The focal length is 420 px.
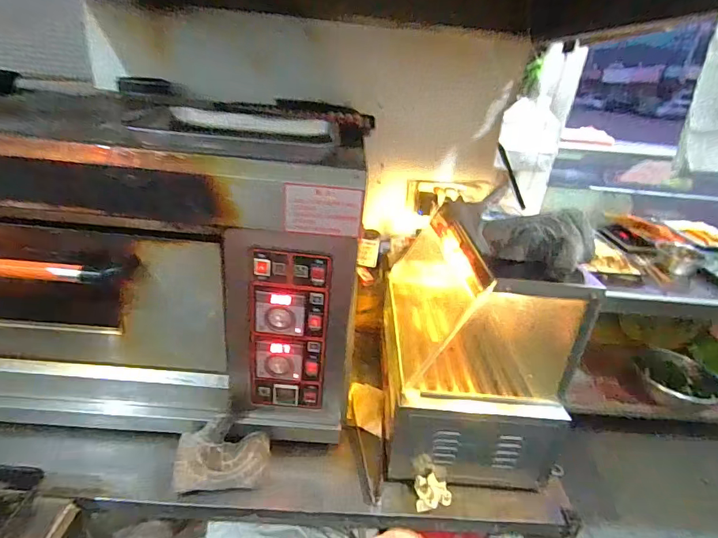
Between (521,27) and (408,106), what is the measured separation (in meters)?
0.43

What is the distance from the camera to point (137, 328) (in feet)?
2.76

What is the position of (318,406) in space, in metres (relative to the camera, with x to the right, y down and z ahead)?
(-0.088, 0.297, 0.903)

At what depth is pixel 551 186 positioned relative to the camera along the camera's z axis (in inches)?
94.09

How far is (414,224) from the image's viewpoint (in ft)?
5.45

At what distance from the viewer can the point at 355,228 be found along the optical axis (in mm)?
714

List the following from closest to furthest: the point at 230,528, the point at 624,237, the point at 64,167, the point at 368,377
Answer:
the point at 64,167 → the point at 230,528 → the point at 368,377 → the point at 624,237

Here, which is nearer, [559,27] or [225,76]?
[559,27]

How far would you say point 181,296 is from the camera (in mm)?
813

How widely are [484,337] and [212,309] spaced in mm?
667

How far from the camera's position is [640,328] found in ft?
7.62

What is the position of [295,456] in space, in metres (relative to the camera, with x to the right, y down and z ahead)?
(-0.140, 0.417, 0.928)

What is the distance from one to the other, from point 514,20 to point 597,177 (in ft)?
4.09

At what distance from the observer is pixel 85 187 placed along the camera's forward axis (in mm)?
693

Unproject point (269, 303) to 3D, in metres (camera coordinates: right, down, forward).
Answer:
(-0.168, 0.066, 0.784)

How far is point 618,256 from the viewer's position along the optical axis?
6.151 feet

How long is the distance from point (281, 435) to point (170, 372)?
0.29 metres

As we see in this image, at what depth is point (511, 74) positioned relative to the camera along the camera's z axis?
1.40m

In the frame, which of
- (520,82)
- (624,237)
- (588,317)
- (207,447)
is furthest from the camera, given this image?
(624,237)

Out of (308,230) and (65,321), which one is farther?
(65,321)

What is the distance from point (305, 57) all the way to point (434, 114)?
1.691ft

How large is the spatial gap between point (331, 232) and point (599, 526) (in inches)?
72.19
